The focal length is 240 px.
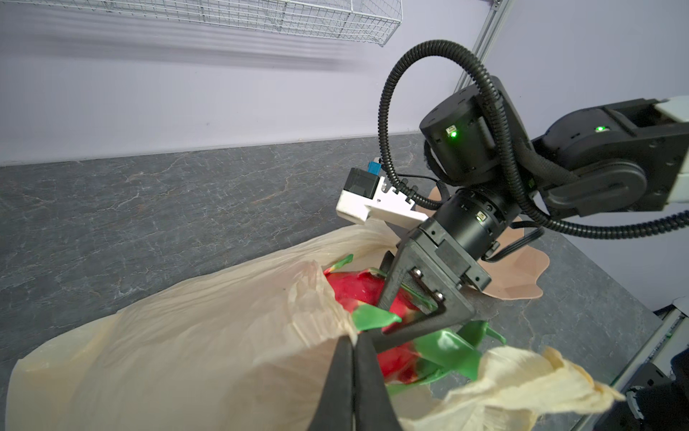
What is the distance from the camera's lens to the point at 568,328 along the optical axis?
17.23 inches

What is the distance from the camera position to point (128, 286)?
346mm

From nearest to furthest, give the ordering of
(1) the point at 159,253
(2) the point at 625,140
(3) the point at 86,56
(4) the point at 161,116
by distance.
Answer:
(2) the point at 625,140
(1) the point at 159,253
(3) the point at 86,56
(4) the point at 161,116

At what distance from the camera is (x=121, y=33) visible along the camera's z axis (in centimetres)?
42.1

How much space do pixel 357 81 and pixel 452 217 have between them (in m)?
0.57

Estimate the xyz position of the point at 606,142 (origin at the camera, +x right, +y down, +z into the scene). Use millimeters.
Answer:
(181, -46, 170)

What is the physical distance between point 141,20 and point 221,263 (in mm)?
422

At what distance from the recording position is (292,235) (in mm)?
457

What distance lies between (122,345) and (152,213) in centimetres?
22.1

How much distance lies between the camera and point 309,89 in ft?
2.06

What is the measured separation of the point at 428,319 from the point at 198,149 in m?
0.61

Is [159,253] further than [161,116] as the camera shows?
No

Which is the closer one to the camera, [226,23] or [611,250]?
[226,23]

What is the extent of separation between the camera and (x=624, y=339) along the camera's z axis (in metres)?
0.44

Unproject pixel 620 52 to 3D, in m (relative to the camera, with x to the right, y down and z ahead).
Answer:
(0.583, -0.322, 0.519)

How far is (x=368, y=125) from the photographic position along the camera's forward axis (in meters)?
0.78

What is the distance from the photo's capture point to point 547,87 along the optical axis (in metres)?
0.64

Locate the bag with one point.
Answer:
[186, 336]
